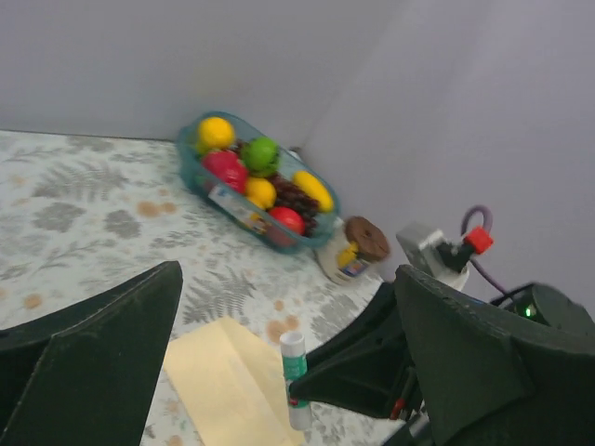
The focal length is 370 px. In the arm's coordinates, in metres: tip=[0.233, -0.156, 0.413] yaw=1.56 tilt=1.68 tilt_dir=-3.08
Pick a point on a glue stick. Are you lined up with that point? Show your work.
Glue stick: at (292, 339)
Spot straight below the gripper: below the picture
Error right in the picture ≈ 0.084 m
Error up in the picture ≈ 0.057 m
Picture right, in the arm's axes = (cos(yaw), sin(yaw)) = (cos(1.56), sin(1.56)) = (0.011, 1.000)
Picture up, in the arm's axes = (-sin(yaw), cos(yaw)) = (-1.000, 0.011)
Move = error right * picture right + error up * picture up = 0.084 * (0.011, 1.000) + 0.057 * (-1.000, 0.011) = (-0.056, 0.085) m
Goal = tip + move = (0.233, -0.156) + (-0.056, 0.085) = (0.177, -0.071) m
Distance to move = sqrt((-0.056)^2 + 0.085^2) = 0.102 m
Lined up (within 0.02 m)? 0.102 >= 0.02, so no
